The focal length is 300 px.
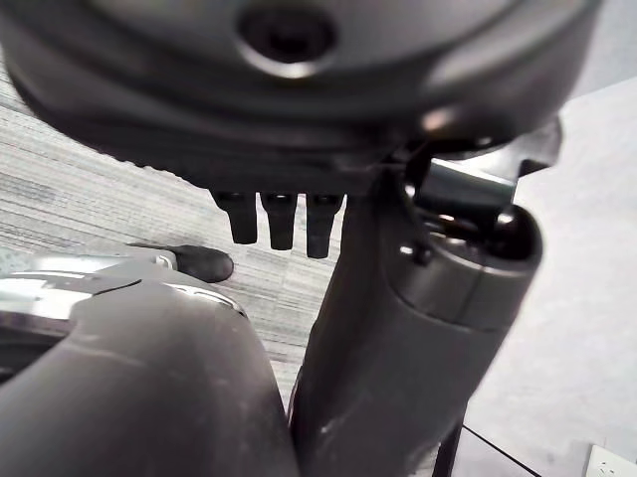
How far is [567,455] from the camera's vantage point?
0.559 meters

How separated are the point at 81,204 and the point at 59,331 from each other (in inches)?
22.23

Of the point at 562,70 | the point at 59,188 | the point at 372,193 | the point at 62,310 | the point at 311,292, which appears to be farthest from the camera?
the point at 311,292

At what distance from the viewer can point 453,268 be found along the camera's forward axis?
0.049m

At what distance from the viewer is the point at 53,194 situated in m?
0.508

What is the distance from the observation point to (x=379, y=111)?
0.151ft

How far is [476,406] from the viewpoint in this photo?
760 millimetres

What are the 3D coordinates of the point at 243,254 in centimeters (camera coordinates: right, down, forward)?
(-15.2, 1.3, 61.1)

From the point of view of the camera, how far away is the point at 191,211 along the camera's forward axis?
1.878 ft

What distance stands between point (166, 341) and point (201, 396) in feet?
0.062

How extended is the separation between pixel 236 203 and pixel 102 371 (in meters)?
0.076

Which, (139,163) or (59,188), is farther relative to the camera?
(59,188)

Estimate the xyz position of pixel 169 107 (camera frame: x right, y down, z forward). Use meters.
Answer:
(-0.025, -0.024, 0.050)

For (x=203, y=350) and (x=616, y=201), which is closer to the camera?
(x=203, y=350)

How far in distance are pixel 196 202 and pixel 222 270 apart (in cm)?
14.1

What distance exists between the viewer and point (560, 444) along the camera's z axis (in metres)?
0.573

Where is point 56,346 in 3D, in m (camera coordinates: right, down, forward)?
(-0.062, 0.023, 0.071)

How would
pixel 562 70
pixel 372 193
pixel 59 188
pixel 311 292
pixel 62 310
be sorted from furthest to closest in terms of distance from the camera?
pixel 311 292
pixel 59 188
pixel 62 310
pixel 372 193
pixel 562 70

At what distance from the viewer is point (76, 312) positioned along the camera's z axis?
0.333 feet

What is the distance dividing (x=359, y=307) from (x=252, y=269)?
575mm

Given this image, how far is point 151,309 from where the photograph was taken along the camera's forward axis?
0.131 meters

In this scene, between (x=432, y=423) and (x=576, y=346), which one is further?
(x=576, y=346)

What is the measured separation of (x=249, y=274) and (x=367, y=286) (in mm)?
579
